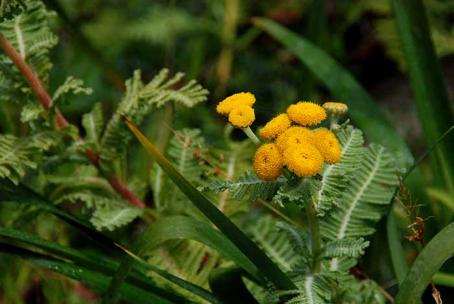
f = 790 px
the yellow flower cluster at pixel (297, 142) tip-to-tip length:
0.03 m
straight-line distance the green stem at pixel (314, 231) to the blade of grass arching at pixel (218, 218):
0.03 m
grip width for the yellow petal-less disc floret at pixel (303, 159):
0.01 m
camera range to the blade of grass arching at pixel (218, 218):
0.22 m
